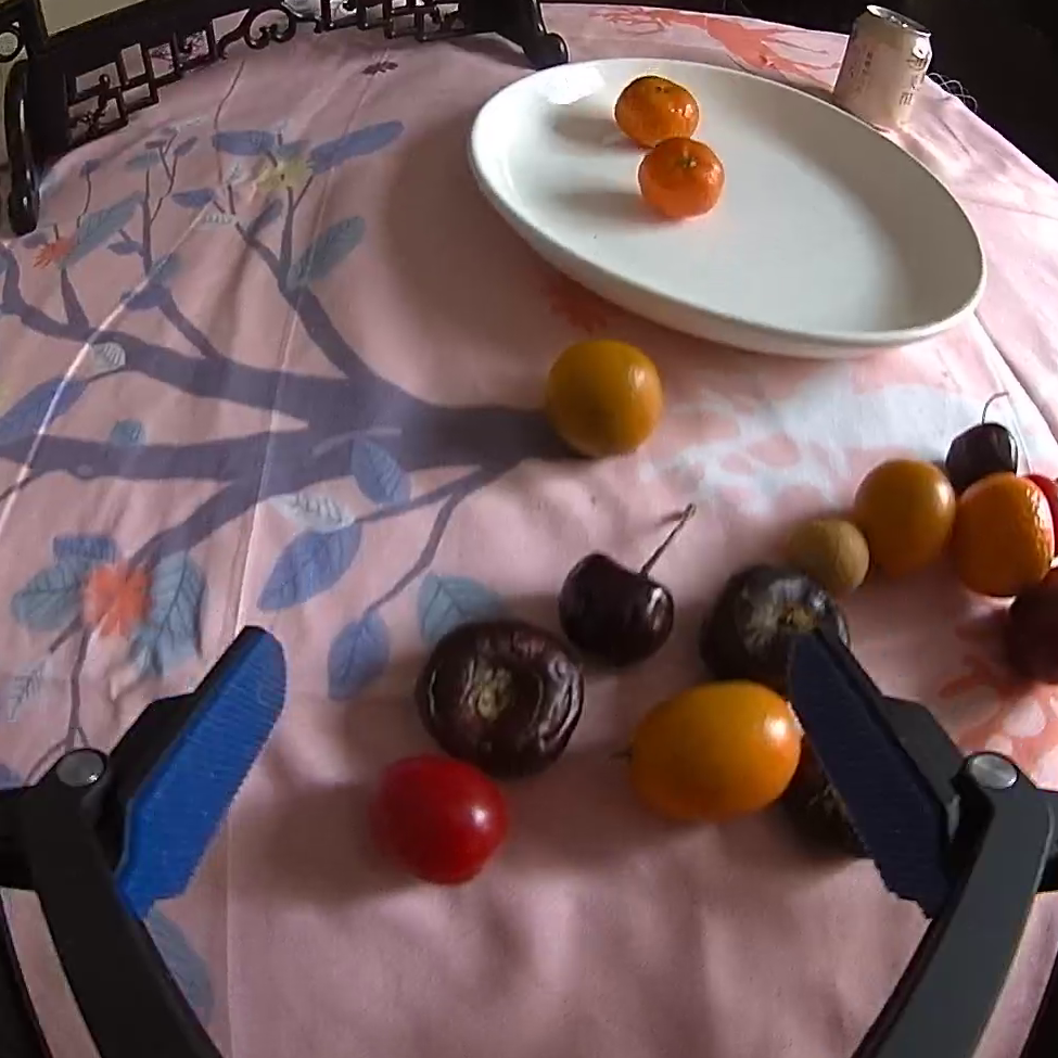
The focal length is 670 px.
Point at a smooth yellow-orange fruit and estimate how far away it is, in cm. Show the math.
Pixel: (602, 386)
Edge pixels: (546, 398), (662, 398)
Span in pixels = 662 - 546 = 116 px
Actual span ≈ 3.5 cm
Depth = focal length · actual span / span in pixels = 670 · 3.5 / 116 = 20.2 cm
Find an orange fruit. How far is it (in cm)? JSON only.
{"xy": [904, 504], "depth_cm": 17.6}
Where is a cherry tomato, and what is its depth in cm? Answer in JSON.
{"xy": [440, 817], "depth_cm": 12.4}
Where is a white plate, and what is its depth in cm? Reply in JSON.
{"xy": [832, 249], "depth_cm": 29.4}
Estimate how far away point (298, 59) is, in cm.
42.4
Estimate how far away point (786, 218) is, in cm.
30.5
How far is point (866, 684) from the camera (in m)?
0.088
